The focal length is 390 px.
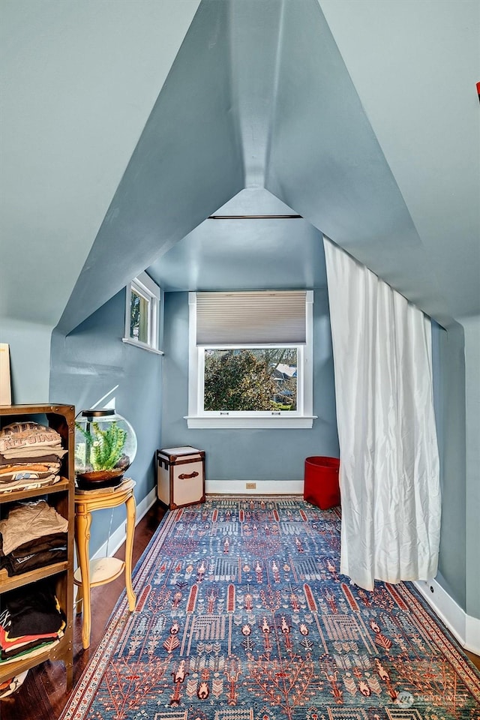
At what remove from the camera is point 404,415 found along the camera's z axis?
232cm

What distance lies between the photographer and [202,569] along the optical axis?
103 inches

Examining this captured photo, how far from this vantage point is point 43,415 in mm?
1944

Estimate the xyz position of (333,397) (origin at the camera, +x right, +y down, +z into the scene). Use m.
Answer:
(1.05, 0.43, 4.44)

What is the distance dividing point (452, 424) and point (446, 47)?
1.74 metres

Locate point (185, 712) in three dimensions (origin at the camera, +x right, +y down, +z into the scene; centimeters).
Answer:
(-21, 135, 151)

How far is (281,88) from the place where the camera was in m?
1.32

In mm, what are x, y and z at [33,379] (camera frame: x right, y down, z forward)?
(-1017, 94, 1940)

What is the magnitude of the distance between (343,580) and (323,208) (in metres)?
2.22

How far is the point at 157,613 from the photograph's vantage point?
2.14 metres

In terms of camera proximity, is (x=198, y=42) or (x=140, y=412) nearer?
(x=198, y=42)

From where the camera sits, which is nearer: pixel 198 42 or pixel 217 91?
pixel 198 42

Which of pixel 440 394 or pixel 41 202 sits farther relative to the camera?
pixel 440 394

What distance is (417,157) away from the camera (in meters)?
1.24

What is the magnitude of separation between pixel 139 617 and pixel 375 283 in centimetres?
229

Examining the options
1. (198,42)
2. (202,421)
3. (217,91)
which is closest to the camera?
(198,42)

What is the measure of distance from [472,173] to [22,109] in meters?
1.34

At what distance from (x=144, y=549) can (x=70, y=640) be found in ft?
4.40

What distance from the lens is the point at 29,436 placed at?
1.59 meters

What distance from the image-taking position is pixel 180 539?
3.09 metres

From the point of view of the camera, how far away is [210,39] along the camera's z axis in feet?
3.64

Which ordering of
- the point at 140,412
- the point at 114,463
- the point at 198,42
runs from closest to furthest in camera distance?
the point at 198,42, the point at 114,463, the point at 140,412

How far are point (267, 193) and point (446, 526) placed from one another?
2100 mm
